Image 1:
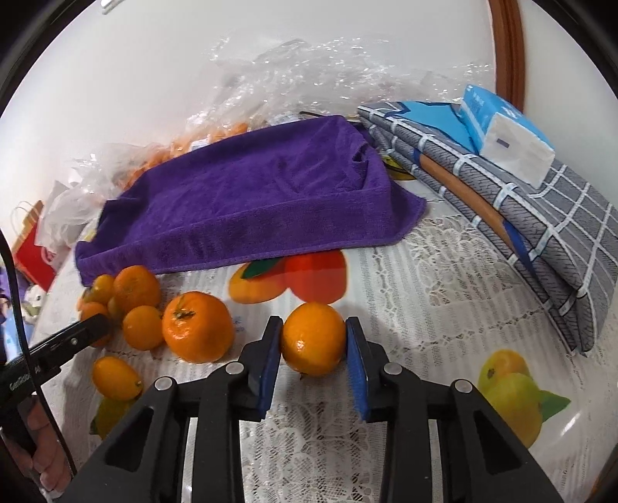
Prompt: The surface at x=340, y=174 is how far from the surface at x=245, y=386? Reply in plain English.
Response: Straight-line distance, the surface at x=245, y=386 to the surface at x=340, y=174: 8.2 inches.

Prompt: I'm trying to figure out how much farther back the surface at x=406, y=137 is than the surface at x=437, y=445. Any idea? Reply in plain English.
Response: The range offset of the surface at x=406, y=137 beyond the surface at x=437, y=445 is 4.5 inches.

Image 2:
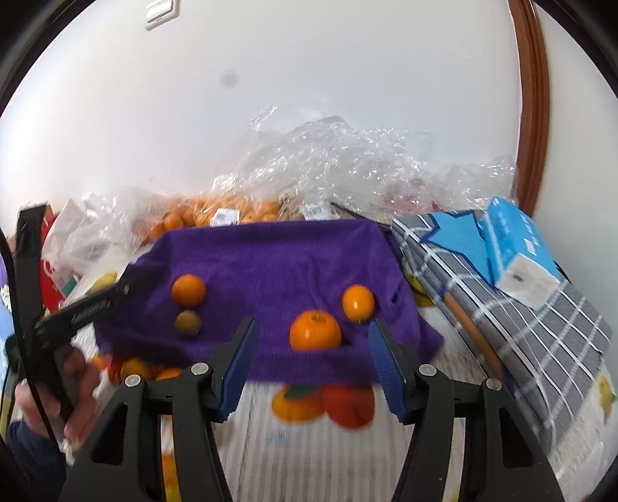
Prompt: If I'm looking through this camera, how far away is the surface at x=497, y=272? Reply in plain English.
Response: From the viewpoint of this photo, the surface at x=497, y=272 is 8.5 inches away.

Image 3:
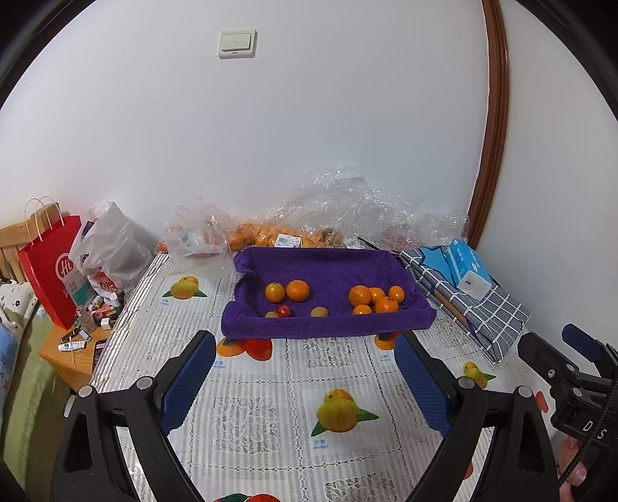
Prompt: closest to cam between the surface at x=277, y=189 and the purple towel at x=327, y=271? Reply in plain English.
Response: Comparing how far the surface at x=277, y=189 and the purple towel at x=327, y=271 are from the camera, the nearer is the purple towel at x=327, y=271.

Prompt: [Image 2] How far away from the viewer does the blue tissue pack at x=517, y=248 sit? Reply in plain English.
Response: Looking through the camera, the blue tissue pack at x=517, y=248 is about 7.3 inches away.

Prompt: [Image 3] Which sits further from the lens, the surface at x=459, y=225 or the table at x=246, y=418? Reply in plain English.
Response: As for the table at x=246, y=418 and the surface at x=459, y=225, the farther away is the surface at x=459, y=225.

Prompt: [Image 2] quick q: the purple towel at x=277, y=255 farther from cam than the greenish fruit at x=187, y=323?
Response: Yes

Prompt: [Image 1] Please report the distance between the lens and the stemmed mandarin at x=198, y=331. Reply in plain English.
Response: The stemmed mandarin at x=198, y=331 sits 4.2 inches from the camera.

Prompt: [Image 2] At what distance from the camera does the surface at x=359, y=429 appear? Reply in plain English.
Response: The estimated depth of the surface at x=359, y=429 from the camera is 5.8 inches.

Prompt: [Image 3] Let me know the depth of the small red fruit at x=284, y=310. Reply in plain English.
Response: In camera coordinates, the small red fruit at x=284, y=310 has a depth of 14.6 inches.

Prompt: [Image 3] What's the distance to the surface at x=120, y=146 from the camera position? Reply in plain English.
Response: Seen from the camera, the surface at x=120, y=146 lies at a depth of 17.5 inches.

